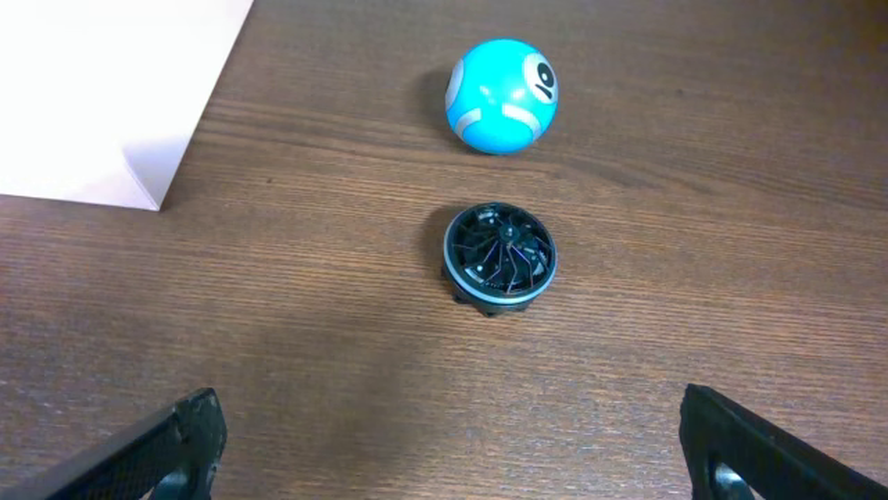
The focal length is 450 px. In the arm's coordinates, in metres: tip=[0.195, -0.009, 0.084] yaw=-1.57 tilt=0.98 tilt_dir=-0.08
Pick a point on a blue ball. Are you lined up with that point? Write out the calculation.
Blue ball: at (501, 99)
Where the gripper would land if it went straight down: (410, 465)
Error right in the image ≈ 0.035 m
Error up in the image ≈ 0.161 m
Image right, in the arm's axes = (cos(yaw), sin(yaw)) = (cos(-1.57), sin(-1.57)) = (0.001, -1.000)
Image up, in the arm's axes = (-sin(yaw), cos(yaw)) = (1.000, 0.001)
Move = error right · image right + error up · image up = 0.035 · (0.001, -1.000) + 0.161 · (1.000, 0.001) = (0.161, -0.035) m
New position = tip + move = (0.195, -0.009) + (0.161, -0.035) = (0.356, -0.044) m
Length of the move = √(0.161² + (-0.035)²) = 0.165 m
Lined up (within 0.02 m)? 0.165 ≥ 0.02, so no
